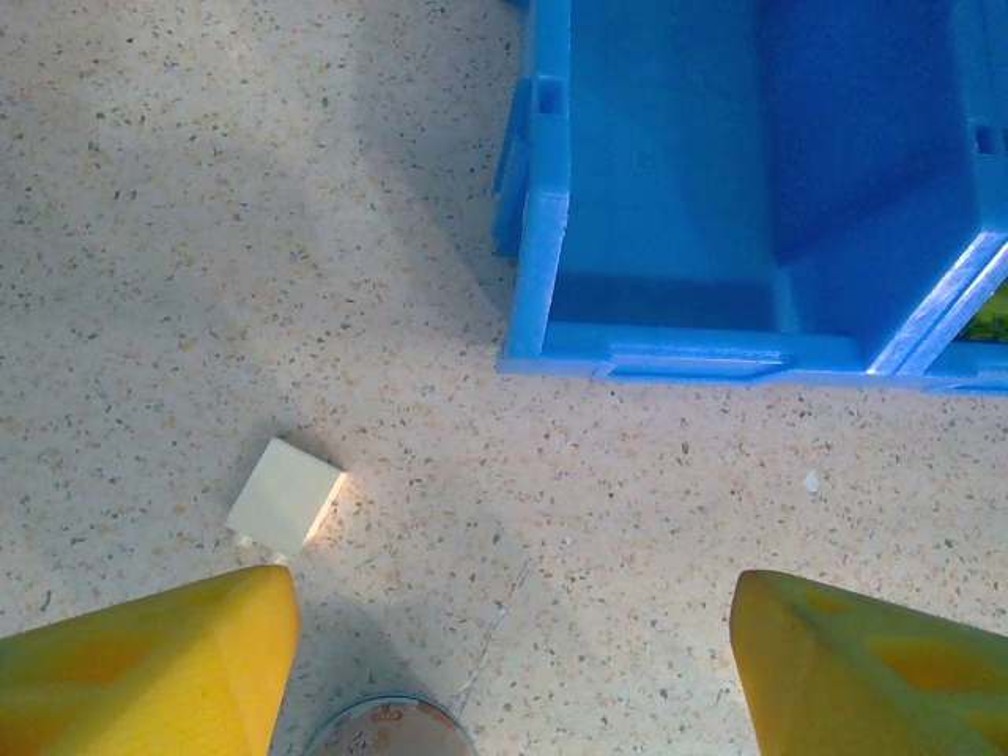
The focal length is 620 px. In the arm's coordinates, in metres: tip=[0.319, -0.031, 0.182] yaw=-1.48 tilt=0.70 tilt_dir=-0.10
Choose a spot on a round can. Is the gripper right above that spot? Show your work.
Round can: pixel (389, 725)
Spot straight below the gripper: (450, 544)
Gap right in the image ~ -0.022 m
Gap up in the image ~ -0.060 m
Image right, in the arm's axes = (cos(yaw), sin(yaw)) = (cos(-1.48), sin(-1.48)) = (0.091, -0.996)
Image up, in the arm's axes = (-sin(yaw), cos(yaw)) = (0.996, 0.091)
Move = gap right * image right + gap up * image up = -0.022 * (0.091, -0.996) + (-0.060) * (0.996, 0.091) = (-0.062, 0.016) m
Target = tip + move = (0.319, -0.031) + (-0.062, 0.016) = (0.257, -0.015) m
Distance to move = sqrt((-0.062)**2 + 0.016**2) = 0.064 m
Lined up (within 0.02 m)? 0.064 >= 0.02, so no
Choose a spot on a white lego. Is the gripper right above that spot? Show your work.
White lego: pixel (285, 500)
Spot straight below the gripper: (450, 544)
Gap right in the image ~ -0.066 m
Gap up in the image ~ 0.018 m
Image right, in the arm's axes = (cos(yaw), sin(yaw)) = (cos(-1.48), sin(-1.48)) = (0.091, -0.996)
Image up, in the arm's axes = (-sin(yaw), cos(yaw)) = (0.996, 0.091)
Move = gap right * image right + gap up * image up = -0.066 * (0.091, -0.996) + 0.018 * (0.996, 0.091) = (0.012, 0.067) m
Target = tip + move = (0.319, -0.031) + (0.012, 0.067) = (0.331, 0.036) m
Distance to move = sqrt(0.012**2 + 0.067**2) = 0.068 m
Lined up (within 0.02 m)? 0.068 >= 0.02, so no
